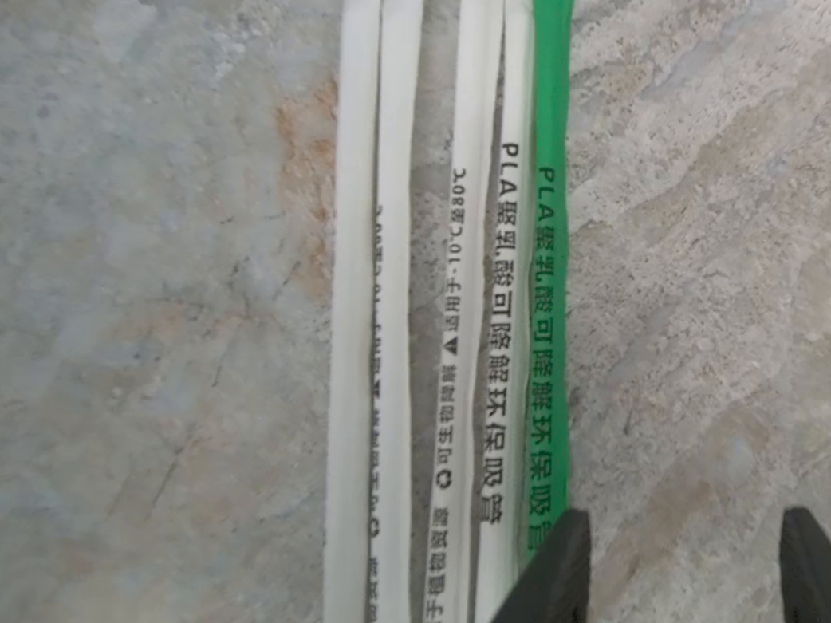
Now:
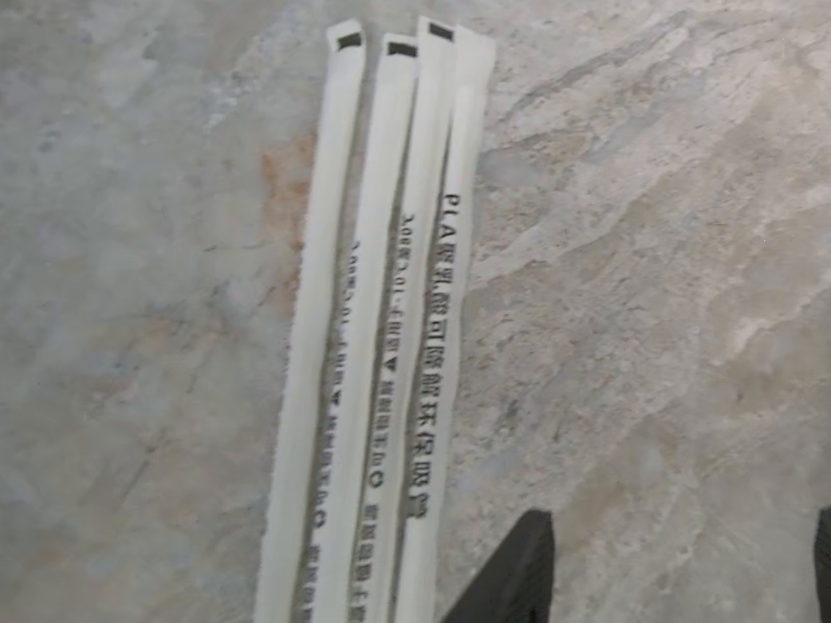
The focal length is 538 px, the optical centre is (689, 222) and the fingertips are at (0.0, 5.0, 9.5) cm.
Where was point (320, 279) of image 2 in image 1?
[357, 251]
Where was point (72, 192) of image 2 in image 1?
[75, 162]
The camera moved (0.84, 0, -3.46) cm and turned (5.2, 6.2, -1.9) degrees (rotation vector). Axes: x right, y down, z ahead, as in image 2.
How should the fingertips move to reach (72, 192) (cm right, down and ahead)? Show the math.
Same point in image 1: (75, 162)
Lens distortion: small
Without the rotation = (75, 162) rotated by (-5.2, -6.2, 1.9) degrees = (-70, 182)
Parallax in x = -70 − 72 = -142 px
Pixels from centre = -70 − 689 = -759 px
Depth = (focal length × move right − pixels from centre × move ahead) ÷ parallax = (538 × 0.84 − (-759) × (-3.46)) ÷ (-142) = (451.92 − 2626.14) ÷ (-142) = -2174.22 ÷ (-142) = 15.3 cm
Right of the camera = (x − centre x) × depth ÷ focal length = (72 − 689) × 15.3 ÷ 538 = -17.5 cm
Down from the camera = (y − centre y) × depth ÷ focal length = (192 − 222) × 15.3 ÷ 538 = -0.9 cm
Offset = (right, down, depth) − fingertips = (-17.5, -0.9, 15.3) − (0.0, 5.0, 9.5) = (-17.5, -5.9, 5.8) cm
Between the fingers? no
